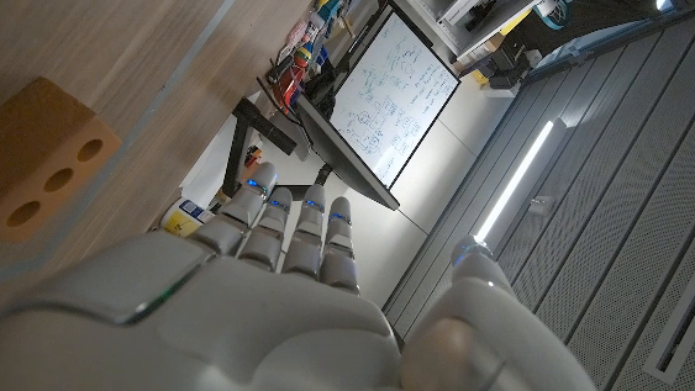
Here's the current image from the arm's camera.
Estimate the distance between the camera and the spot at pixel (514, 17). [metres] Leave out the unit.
1.80
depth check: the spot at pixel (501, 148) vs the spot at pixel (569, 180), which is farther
spot at pixel (501, 148)
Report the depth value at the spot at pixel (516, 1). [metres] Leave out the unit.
1.88
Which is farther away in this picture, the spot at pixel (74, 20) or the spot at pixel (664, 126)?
spot at pixel (664, 126)
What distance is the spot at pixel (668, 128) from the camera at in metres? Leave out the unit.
1.37
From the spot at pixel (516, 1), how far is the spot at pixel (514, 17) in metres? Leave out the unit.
0.18
